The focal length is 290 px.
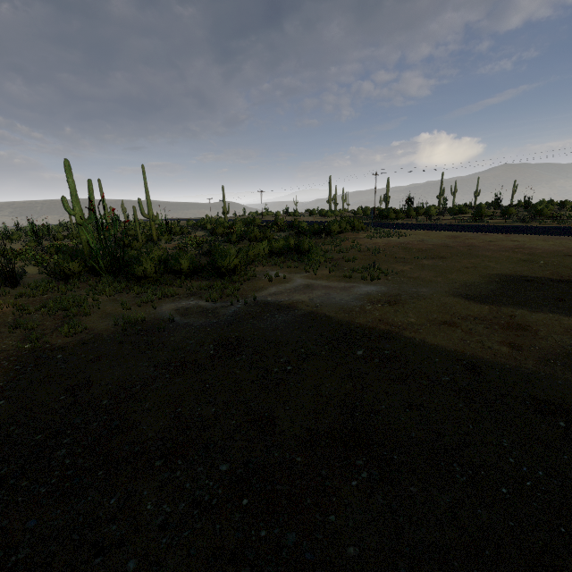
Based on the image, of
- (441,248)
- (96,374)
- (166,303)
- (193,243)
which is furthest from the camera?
(193,243)

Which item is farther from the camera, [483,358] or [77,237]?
[77,237]

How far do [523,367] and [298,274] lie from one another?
476 inches

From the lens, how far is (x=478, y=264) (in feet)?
54.3

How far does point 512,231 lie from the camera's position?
27297 millimetres

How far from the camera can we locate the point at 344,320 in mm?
10062

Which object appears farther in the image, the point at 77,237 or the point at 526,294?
the point at 77,237

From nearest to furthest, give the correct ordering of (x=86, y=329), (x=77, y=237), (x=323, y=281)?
(x=86, y=329) → (x=323, y=281) → (x=77, y=237)

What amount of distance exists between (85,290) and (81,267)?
391 cm

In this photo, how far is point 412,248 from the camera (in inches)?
911

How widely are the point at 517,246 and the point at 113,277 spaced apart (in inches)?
1106

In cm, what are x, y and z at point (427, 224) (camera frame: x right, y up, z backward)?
(1899, 821, -3834)

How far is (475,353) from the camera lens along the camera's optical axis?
293 inches

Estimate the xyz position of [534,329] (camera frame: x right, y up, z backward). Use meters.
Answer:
(7.34, -1.28, -8.46)

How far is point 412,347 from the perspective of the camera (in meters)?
7.93

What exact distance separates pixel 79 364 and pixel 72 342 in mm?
1962

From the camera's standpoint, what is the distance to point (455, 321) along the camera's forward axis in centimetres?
940

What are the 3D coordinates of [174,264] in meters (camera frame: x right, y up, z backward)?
(-6.78, 1.34, -17.44)

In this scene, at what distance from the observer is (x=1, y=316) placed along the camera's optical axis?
41.3 feet

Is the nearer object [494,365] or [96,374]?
[494,365]

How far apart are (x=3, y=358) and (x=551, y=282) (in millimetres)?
20897

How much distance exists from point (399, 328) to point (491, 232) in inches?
968

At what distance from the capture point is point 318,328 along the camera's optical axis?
373 inches
